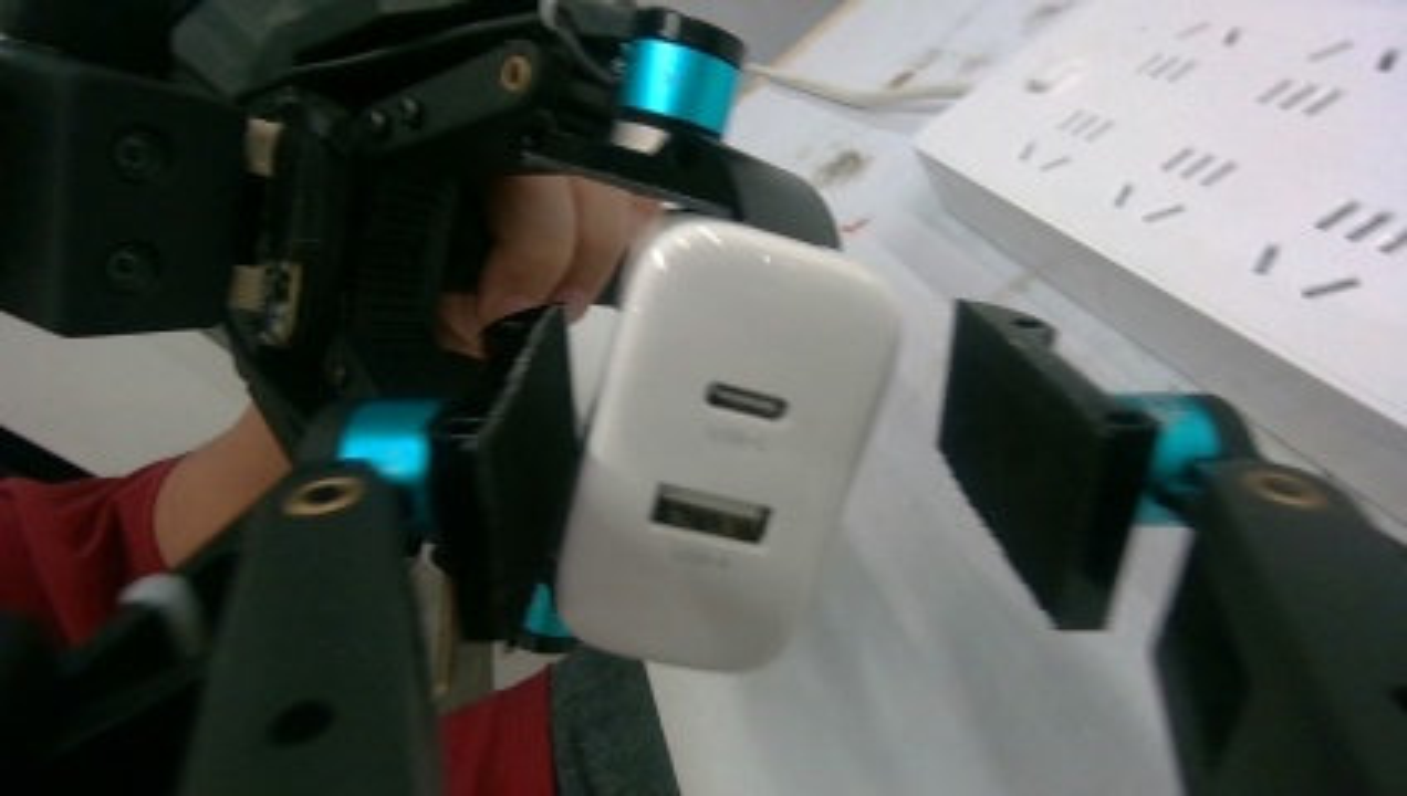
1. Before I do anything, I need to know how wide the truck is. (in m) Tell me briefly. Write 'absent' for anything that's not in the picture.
absent
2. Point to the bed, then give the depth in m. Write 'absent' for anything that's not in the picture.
absent
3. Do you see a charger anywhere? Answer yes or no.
Yes
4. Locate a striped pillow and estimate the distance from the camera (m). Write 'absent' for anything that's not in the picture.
absent
